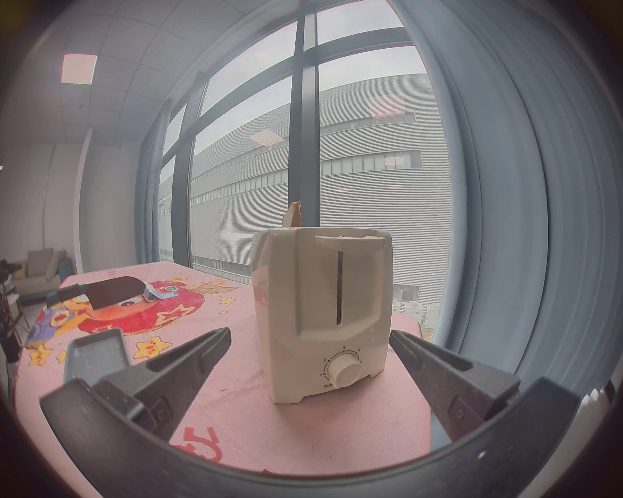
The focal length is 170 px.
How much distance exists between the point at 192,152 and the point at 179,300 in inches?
71.07

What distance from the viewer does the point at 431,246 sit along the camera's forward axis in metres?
0.52

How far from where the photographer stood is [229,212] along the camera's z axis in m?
1.11

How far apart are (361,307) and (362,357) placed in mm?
51

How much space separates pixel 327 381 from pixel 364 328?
0.196 feet

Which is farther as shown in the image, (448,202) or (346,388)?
(448,202)

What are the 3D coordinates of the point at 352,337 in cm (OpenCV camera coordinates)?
(3.6, 7.7, 13.3)

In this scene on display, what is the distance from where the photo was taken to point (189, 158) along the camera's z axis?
138.9 centimetres

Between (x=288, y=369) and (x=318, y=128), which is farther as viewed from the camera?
(x=318, y=128)

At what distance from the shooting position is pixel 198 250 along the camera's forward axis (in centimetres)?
140.9

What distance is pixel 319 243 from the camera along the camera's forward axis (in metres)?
0.12

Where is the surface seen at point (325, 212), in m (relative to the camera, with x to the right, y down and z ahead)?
(0.064, -0.150, 0.704)

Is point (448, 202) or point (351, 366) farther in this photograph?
point (448, 202)

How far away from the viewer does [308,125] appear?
654 millimetres

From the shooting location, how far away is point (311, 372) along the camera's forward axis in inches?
4.84

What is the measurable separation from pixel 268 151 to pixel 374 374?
107.5 centimetres

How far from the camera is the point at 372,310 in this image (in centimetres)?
14.5

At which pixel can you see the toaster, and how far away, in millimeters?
(324,312), 126 millimeters
